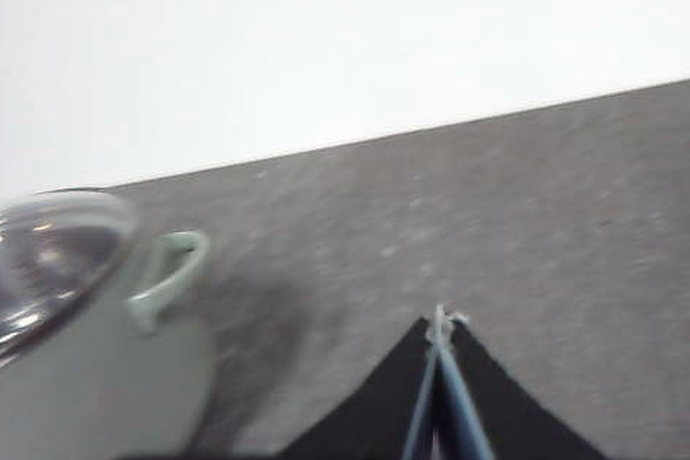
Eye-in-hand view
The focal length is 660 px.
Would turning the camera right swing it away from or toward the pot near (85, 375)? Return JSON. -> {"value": "away from"}
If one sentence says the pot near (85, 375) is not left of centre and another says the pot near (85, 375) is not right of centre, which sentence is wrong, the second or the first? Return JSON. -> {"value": "the first"}
